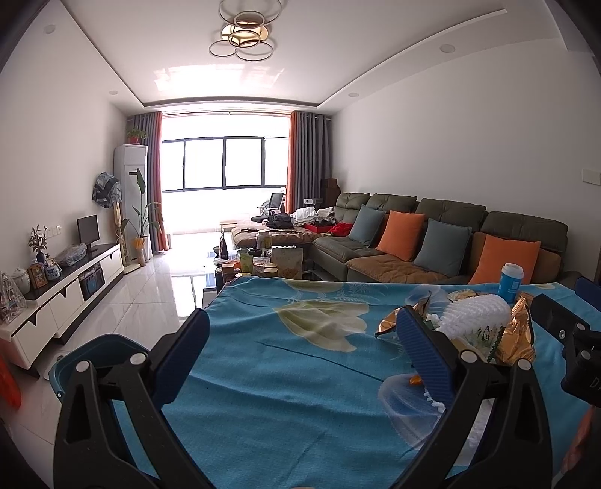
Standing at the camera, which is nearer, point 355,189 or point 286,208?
point 355,189

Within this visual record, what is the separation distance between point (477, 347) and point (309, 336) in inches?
8.36

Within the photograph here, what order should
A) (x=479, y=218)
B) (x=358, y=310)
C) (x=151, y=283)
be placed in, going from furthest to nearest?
1. (x=151, y=283)
2. (x=479, y=218)
3. (x=358, y=310)

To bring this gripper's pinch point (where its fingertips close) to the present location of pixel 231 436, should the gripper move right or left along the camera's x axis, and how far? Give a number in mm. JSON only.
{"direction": "left", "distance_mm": 60}

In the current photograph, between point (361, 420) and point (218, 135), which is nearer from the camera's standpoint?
point (361, 420)

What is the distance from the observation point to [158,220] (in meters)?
3.081

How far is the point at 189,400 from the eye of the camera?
16.9 centimetres

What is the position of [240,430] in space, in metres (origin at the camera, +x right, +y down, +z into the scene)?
(-0.054, 0.162, 0.146)

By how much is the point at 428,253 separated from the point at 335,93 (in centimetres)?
258.5

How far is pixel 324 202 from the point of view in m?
3.670

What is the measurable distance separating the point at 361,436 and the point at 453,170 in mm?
2164

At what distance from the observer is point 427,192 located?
200.6 cm

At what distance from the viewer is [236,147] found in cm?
469.4

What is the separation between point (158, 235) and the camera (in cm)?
310.9

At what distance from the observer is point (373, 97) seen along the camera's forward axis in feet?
8.585

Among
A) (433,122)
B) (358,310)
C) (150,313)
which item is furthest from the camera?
(433,122)

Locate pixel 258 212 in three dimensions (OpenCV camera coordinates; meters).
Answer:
(-0.944, -0.665, 4.870)

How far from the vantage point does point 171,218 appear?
4.311 meters

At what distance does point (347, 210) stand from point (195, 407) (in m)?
2.910

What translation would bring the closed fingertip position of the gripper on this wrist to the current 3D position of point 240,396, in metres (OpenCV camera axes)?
(-0.061, 0.117, 0.057)

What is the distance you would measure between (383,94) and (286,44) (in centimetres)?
144.5

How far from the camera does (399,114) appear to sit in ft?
7.350

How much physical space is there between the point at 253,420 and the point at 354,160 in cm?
350.4

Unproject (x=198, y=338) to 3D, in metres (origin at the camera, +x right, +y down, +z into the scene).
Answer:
(-0.047, 0.043, 0.091)

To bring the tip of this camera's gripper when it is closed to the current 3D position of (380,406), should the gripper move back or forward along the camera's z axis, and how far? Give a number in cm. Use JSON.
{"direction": "forward", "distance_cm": 4.5}

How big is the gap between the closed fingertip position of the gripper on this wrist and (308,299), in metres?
0.289

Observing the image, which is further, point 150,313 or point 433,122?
point 433,122
